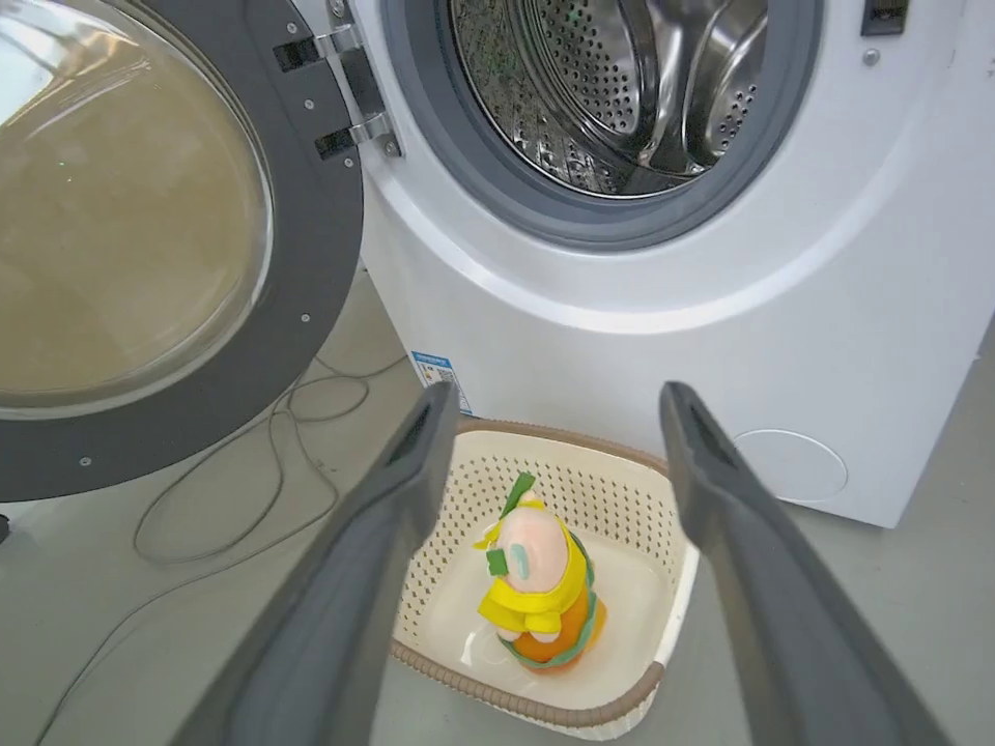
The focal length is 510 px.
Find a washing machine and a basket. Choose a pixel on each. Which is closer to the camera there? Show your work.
Washing machine: at (697, 193), depth ~ 39.1 cm
Basket: at (604, 488), depth ~ 53.7 cm
Compare the depths: 39.1 < 53.7
Closer to the camera: washing machine
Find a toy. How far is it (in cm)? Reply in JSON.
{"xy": [544, 607], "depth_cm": 42.7}
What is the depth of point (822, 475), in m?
0.500
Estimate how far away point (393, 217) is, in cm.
54.4
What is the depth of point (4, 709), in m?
0.552
